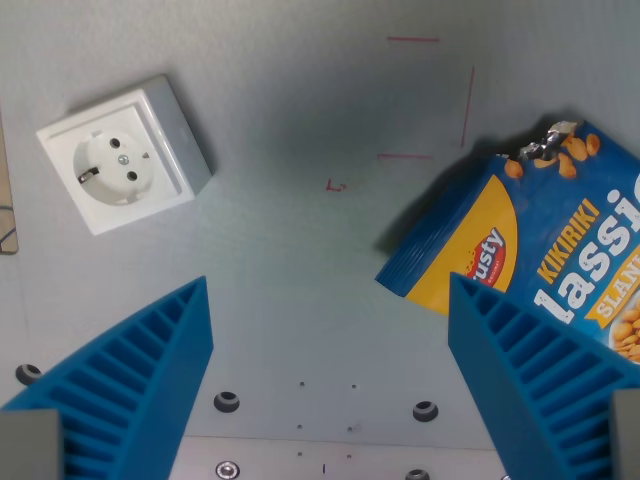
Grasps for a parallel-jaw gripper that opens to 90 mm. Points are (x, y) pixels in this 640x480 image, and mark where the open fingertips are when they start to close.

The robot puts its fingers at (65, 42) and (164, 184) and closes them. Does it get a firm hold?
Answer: No

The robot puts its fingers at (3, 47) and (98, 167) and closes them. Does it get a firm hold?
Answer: No

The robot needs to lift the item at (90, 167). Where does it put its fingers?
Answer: [[78, 90], [177, 209]]

